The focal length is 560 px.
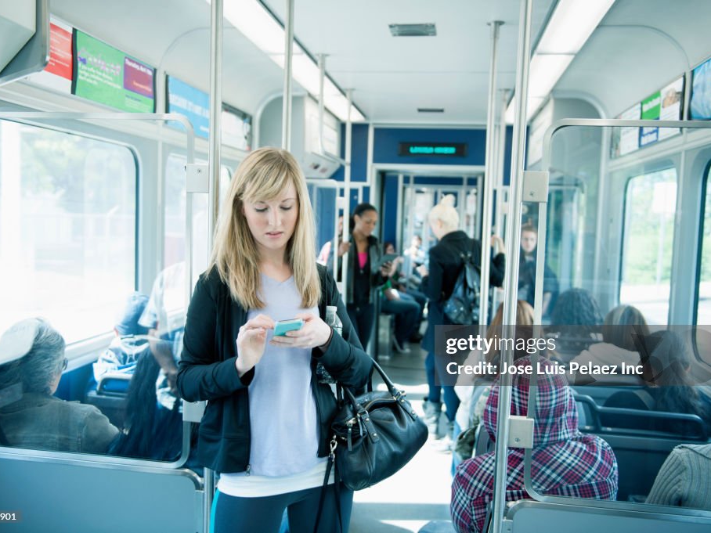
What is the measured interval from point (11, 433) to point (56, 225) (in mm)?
1282

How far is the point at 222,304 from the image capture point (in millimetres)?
1497

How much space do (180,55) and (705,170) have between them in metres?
3.38

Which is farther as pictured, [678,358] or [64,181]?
[64,181]

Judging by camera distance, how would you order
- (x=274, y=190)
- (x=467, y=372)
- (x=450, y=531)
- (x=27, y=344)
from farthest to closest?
(x=467, y=372), (x=450, y=531), (x=27, y=344), (x=274, y=190)

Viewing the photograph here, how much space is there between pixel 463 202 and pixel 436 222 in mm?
4698

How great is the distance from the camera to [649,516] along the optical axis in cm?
180

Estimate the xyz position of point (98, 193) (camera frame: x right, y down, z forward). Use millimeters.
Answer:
(-1556, -440, 3412)

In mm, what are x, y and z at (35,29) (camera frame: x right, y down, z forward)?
(-1089, -807, 1920)

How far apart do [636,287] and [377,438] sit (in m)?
2.92

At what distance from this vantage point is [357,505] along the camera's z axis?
326 cm

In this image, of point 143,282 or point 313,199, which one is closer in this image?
point 143,282

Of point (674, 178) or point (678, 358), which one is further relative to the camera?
point (674, 178)

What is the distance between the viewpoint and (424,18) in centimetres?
357

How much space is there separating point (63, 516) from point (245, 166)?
5.19 feet

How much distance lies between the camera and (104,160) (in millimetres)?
3406

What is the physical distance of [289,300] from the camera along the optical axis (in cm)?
154

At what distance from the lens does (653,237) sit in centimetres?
354

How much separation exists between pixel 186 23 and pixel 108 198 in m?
1.25

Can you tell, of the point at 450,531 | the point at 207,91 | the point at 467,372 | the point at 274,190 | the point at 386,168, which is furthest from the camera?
the point at 386,168

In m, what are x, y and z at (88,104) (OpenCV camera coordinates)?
(-1.44, -0.88, 3.05)

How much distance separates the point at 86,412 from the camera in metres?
2.23

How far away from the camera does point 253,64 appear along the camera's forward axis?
4.93m
